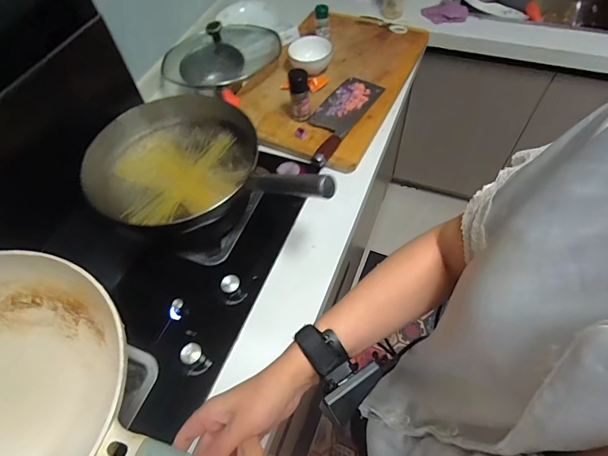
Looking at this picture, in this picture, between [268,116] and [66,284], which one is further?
[268,116]

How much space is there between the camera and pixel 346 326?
1.265ft

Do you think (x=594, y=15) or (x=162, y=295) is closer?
(x=162, y=295)

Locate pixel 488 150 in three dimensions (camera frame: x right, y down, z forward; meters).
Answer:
(0.707, -0.297, 1.456)

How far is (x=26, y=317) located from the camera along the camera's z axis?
18.95 inches

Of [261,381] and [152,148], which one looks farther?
[152,148]

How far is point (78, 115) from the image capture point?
811 mm

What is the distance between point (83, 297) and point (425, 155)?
135.5cm

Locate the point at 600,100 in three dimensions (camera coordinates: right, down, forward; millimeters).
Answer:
(934, -404, 1201)

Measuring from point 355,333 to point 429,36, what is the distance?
37.23 inches

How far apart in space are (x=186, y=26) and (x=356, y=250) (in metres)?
1.005

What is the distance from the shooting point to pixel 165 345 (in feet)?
2.138

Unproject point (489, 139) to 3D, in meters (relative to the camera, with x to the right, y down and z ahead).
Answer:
(0.688, -0.328, 1.413)

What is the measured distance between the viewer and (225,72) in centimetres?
94.5

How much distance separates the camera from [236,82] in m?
0.907

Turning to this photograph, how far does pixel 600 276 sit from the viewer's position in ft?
0.649

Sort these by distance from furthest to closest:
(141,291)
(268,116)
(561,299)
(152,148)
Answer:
1. (268,116)
2. (152,148)
3. (141,291)
4. (561,299)

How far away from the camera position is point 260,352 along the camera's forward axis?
2.275ft

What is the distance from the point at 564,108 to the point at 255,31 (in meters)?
1.015

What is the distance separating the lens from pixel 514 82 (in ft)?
3.837

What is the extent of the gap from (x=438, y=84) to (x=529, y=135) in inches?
16.93

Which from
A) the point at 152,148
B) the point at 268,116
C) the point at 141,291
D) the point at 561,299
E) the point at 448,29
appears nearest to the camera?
the point at 561,299

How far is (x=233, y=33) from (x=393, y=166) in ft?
2.724
